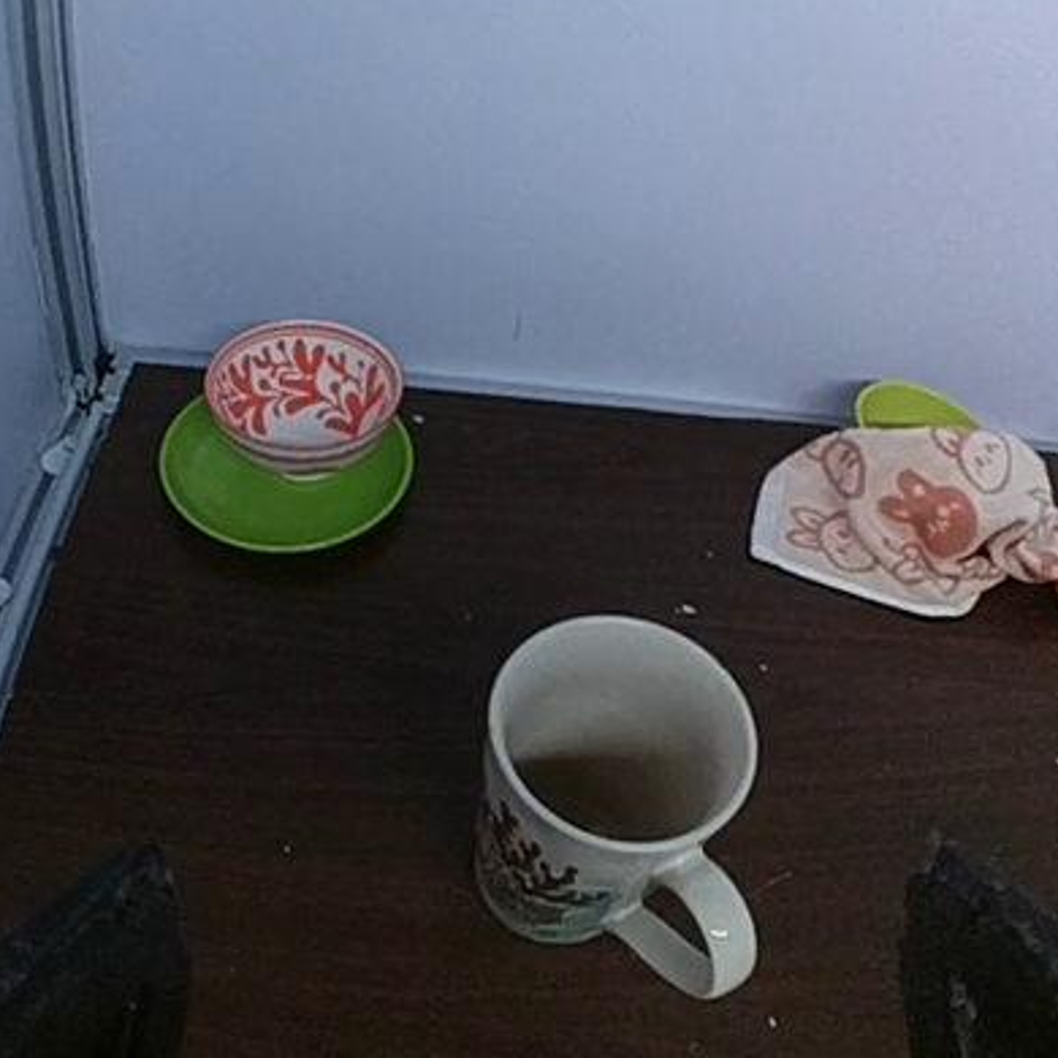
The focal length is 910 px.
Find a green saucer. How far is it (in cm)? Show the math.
Pixel: (231, 500)
Edge pixels: (161, 466), (404, 495)
Size in pixels = √((404 − 161)² + (495 − 466)²) = 245 px
Real size ≈ 14.5 cm
Distance from the camera = focal length × real size / size in pixels = 910 × 14.5 / 245 = 53.9 cm
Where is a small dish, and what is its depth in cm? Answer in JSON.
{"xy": [305, 394], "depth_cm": 55.5}
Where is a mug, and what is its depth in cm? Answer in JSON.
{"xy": [625, 744], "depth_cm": 34.7}
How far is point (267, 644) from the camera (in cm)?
44.9
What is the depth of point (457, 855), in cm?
38.2
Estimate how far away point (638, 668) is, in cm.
33.0
